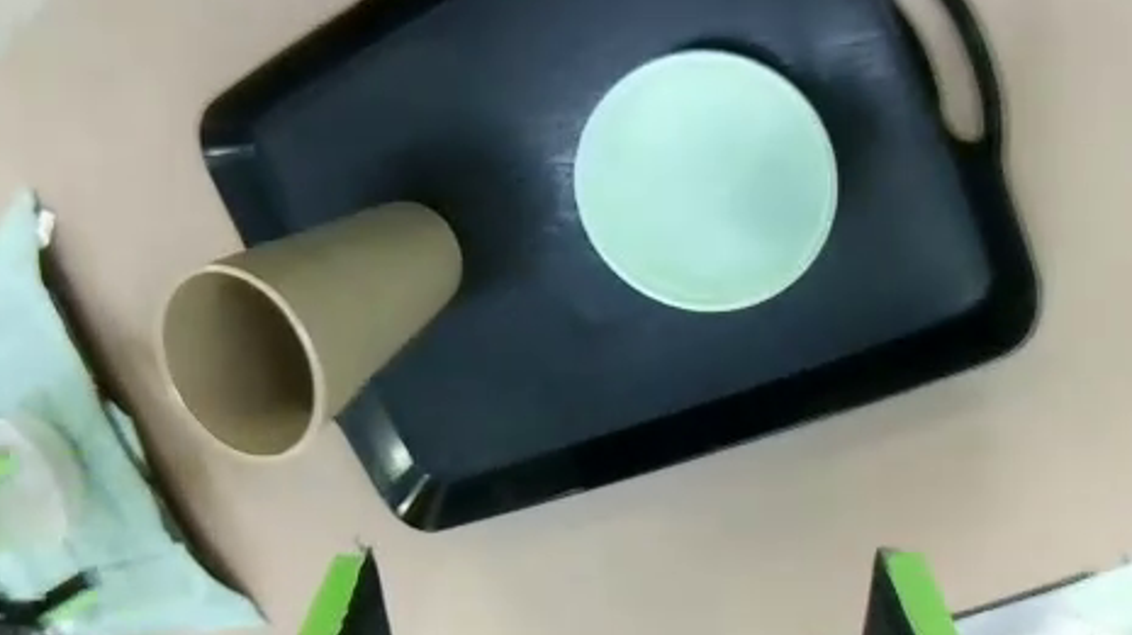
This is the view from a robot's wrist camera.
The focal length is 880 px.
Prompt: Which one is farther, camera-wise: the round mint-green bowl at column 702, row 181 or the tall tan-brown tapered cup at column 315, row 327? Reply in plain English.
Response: Of the pair the round mint-green bowl at column 702, row 181 and the tall tan-brown tapered cup at column 315, row 327, the one farther out is the round mint-green bowl.

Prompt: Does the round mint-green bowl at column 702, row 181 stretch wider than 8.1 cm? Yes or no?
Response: Yes.

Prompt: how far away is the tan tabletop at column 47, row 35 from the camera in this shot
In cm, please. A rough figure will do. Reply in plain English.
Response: The tan tabletop at column 47, row 35 is at a depth of 50 cm.

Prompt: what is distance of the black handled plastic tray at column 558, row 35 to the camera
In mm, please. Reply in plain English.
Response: The black handled plastic tray at column 558, row 35 appears at a camera distance of 422 mm.

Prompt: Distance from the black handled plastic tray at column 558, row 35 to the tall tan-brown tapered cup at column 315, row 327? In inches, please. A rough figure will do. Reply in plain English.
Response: Between the tall tan-brown tapered cup at column 315, row 327 and the black handled plastic tray at column 558, row 35, the distance is 8 in.

